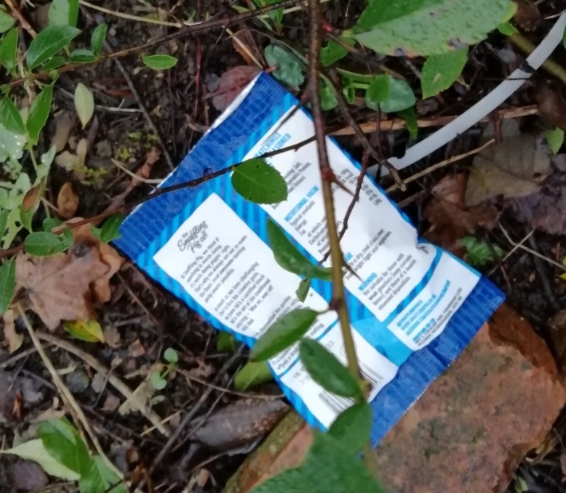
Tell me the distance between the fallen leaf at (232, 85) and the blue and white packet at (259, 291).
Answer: Roughly 0.116 metres.
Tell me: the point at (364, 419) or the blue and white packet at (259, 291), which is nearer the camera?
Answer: The point at (364, 419).
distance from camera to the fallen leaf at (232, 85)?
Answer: Roughly 0.490 metres.
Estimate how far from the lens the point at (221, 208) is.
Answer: Roughly 0.483 metres.
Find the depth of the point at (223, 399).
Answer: Roughly 0.505 metres.
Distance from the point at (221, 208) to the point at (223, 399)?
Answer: Roughly 0.111 metres.
